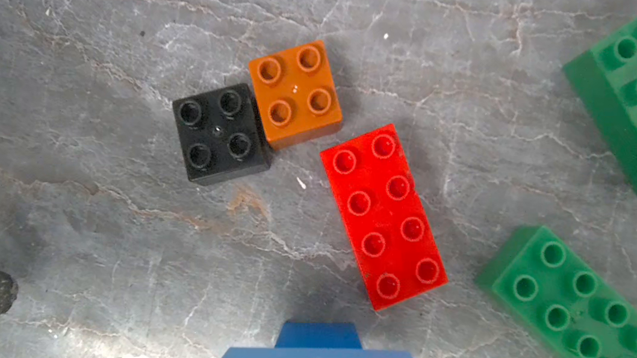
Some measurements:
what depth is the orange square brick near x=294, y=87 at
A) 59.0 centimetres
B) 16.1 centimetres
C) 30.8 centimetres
B)
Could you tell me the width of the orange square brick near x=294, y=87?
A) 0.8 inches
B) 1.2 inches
B)
